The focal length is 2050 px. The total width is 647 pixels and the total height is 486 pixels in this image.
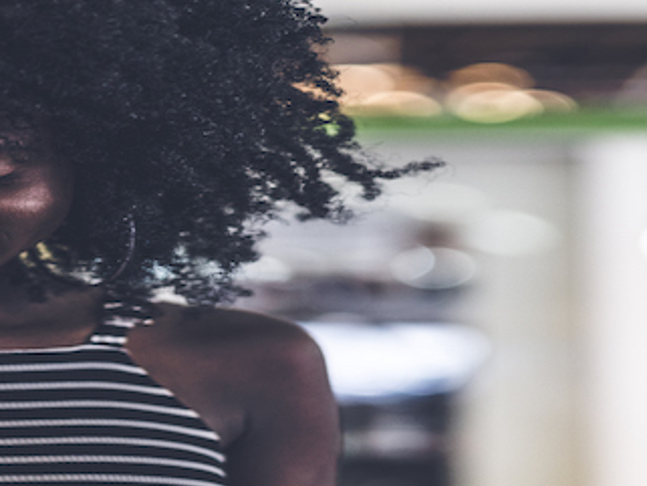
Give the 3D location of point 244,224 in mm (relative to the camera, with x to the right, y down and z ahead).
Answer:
(-63, -14, 1620)

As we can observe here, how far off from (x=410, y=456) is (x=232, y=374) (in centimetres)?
534

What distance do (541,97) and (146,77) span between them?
19928 millimetres

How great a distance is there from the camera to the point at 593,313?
6797mm

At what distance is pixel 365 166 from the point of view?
1.71 metres

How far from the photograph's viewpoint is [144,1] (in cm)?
144

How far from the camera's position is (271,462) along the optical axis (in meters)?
1.50

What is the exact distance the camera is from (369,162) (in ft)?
5.75

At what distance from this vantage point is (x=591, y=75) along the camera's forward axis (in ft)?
69.8

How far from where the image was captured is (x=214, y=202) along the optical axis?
5.07 ft

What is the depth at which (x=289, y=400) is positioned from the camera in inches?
59.6

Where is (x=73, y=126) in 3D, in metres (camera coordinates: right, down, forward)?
(-0.17, -0.08, 1.38)

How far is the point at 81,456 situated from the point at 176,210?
25 cm

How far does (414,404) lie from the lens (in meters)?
6.81

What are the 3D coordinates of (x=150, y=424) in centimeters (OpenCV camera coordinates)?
(-12, 13, 141)

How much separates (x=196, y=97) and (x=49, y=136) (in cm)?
13

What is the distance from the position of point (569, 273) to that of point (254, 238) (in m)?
5.27
